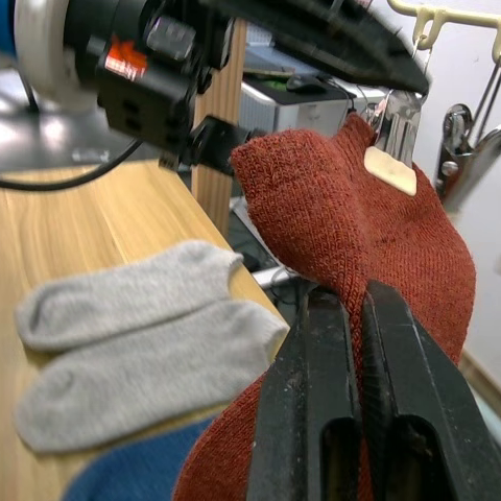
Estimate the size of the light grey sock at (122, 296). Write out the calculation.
Physical size ≈ 18.7 cm
Edges: (18, 328), (239, 262)
Size in pixels = sqrt((239 - 18)^2 + (328 - 262)^2) = 231 px
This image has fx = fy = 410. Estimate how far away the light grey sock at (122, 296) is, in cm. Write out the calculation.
Distance from the camera = focal length * physical size / size in pixels = 410 * 18.7 / 231 = 33.2 cm
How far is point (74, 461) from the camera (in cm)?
24.1
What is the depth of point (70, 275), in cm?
36.1
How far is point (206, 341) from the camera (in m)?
0.323
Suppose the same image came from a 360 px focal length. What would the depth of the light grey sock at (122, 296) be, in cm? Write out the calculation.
Distance from the camera = focal length * physical size / size in pixels = 360 * 18.7 / 231 = 29.1 cm
